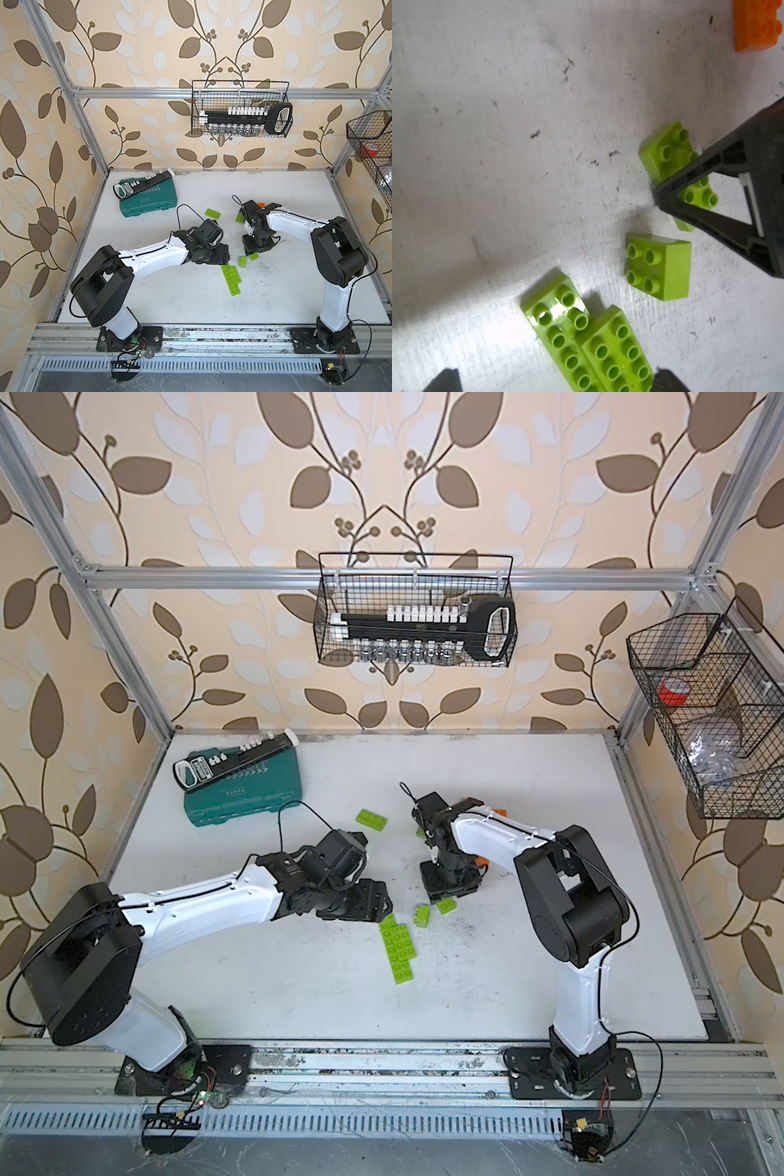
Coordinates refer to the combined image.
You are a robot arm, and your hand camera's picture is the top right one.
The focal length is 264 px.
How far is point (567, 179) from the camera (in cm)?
15.1
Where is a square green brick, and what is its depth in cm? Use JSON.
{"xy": [660, 268], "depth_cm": 15.0}
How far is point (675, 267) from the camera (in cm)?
15.0
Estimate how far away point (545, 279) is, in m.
0.154
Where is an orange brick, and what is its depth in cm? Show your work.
Pixel: (756, 22)
Endpoints: (734, 25), (782, 24)
Apparent span = sqrt((782 - 734)^2 + (25 - 24)^2) = 48 px
True span: about 3.3 cm
Depth = focal length * true span / apparent span = 264 * 3.3 / 48 = 18.1 cm
